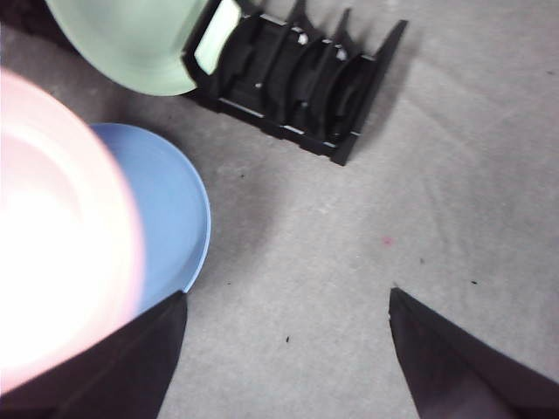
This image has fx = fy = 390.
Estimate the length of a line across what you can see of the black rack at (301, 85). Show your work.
Actual size ≈ 16.8 cm
Edge pixels: (199, 19), (376, 94)
Apparent size = √((376 - 199)² + (94 - 19)²) = 192 px
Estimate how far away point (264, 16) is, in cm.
41.5
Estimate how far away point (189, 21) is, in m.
0.389
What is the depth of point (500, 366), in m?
0.077
